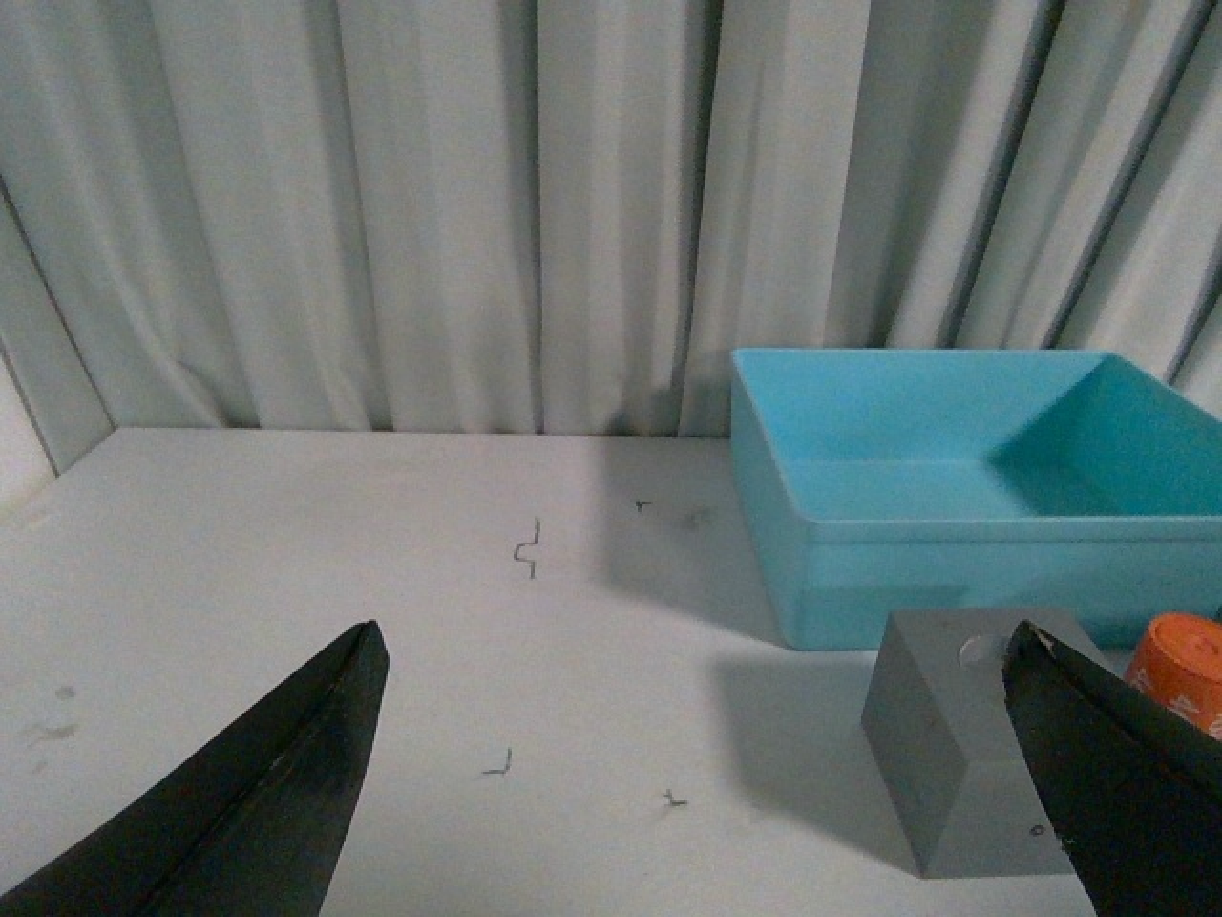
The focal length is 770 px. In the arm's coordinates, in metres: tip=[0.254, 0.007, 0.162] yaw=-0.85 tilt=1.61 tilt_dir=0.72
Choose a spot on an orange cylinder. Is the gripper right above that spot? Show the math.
Orange cylinder: pixel (1177, 660)
Where the gripper would land: below the picture
Offset right in the picture ≈ 0.256 m
Offset up in the picture ≈ 0.184 m
Picture right, in the arm's axes = (cos(yaw), sin(yaw)) = (cos(-0.85), sin(-0.85)) = (0.660, -0.751)
Picture up, in the arm's axes = (-sin(yaw), cos(yaw)) = (0.751, 0.660)
Move = offset right × picture right + offset up × picture up = 0.256 × (0.660, -0.751) + 0.184 × (0.751, 0.660) = (0.307, -0.071) m
Goal = tip + move = (0.254, 0.007) + (0.307, -0.071) = (0.561, -0.064) m
Length of the move = √(0.307² + (-0.071)²) = 0.315 m
Lined up (within 0.02 m)? 0.315 ≥ 0.02, so no
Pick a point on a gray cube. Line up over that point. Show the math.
Gray cube: pixel (936, 721)
Where the gripper would land: below the picture
Offset right in the picture ≈ 0.136 m
Offset up in the picture ≈ 0.153 m
Picture right, in the arm's axes = (cos(yaw), sin(yaw)) = (cos(-0.85), sin(-0.85)) = (0.660, -0.751)
Picture up, in the arm's axes = (-sin(yaw), cos(yaw)) = (0.751, 0.660)
Move = offset right × picture right + offset up × picture up = 0.136 × (0.660, -0.751) + 0.153 × (0.751, 0.660) = (0.205, -0.001) m
Goal = tip + move = (0.254, 0.007) + (0.205, -0.001) = (0.459, 0.006) m
Length of the move = √(0.205² + (-0.001)²) = 0.205 m
Already lined up (within 0.02 m)? 0.205 ≥ 0.02, so no
